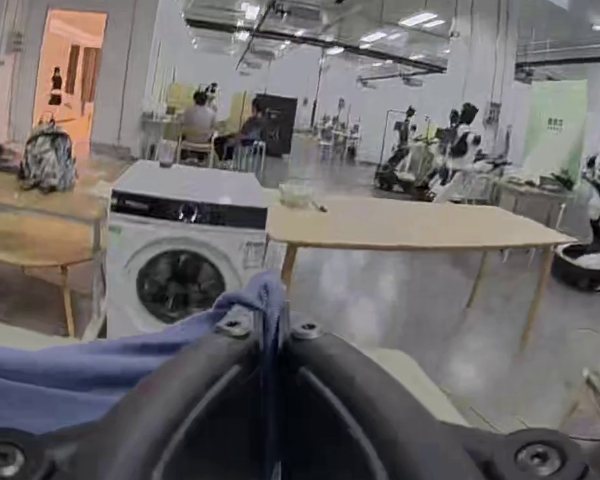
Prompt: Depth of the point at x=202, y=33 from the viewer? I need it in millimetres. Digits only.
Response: 7187

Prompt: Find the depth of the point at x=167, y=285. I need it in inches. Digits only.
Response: 56.2

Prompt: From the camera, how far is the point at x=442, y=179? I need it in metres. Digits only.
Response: 4.301

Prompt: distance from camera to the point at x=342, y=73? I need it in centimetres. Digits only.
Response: 739.3

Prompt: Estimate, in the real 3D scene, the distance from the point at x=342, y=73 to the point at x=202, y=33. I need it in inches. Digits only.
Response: 126.7

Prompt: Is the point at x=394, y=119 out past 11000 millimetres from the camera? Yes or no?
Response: no

